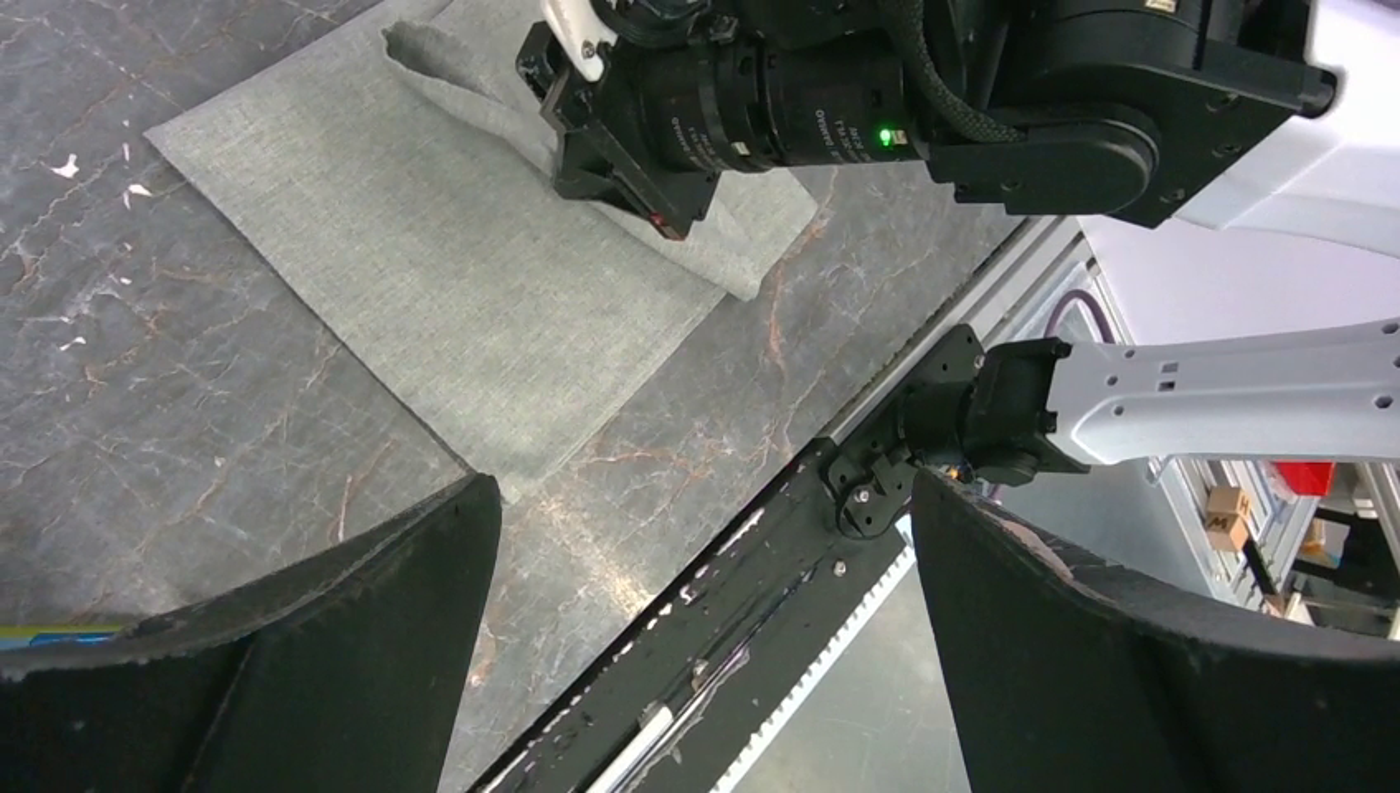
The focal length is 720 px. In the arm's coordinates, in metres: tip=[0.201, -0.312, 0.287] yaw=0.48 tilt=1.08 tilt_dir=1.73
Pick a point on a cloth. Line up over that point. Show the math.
Cloth: at (512, 301)
Spot straight below the gripper: (450, 484)
Gap right in the picture ≈ 0.030 m
Gap up in the picture ≈ 0.103 m
Picture right, in the arm's axes = (cos(yaw), sin(yaw)) = (cos(0.48), sin(0.48)) = (0.887, 0.462)
Picture up, in the arm's axes = (-sin(yaw), cos(yaw)) = (-0.462, 0.887)
Move = gap right × picture right + gap up × picture up = 0.030 × (0.887, 0.462) + 0.103 × (-0.462, 0.887) = (-0.021, 0.105) m
New position = tip + move = (0.201, -0.312) + (-0.021, 0.105) = (0.180, -0.207) m
Distance to move = √((-0.021)² + 0.105²) = 0.107 m
Lined up already (within 0.02 m)? 0.107 ≥ 0.02, so no
